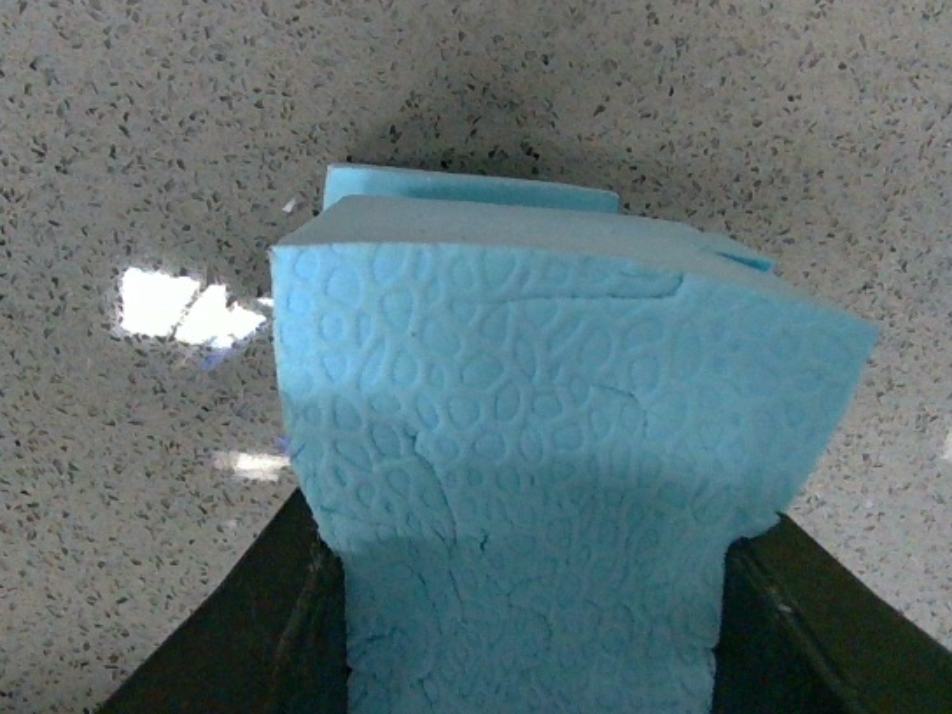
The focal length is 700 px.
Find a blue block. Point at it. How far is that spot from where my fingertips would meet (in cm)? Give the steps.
Where the fingertips would meet: at (516, 443), depth ~ 10.2 cm
Blue block: at (545, 406), depth ~ 7.0 cm
Ahead = object depth - fingertip depth = 7.0 - 10.2 = -3.2 cm
Right of the fingertips ~ 0.0 cm
Down from the fingertips ~ -0.9 cm
Distance = sqrt(ahead**2 + right**2 + down**2) = sqrt((-3.2)**2 + 0.0**2 + (-0.9)**2) = 3.3 cm
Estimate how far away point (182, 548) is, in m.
0.208
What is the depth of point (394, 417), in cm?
7.0
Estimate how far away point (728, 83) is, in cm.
19.8
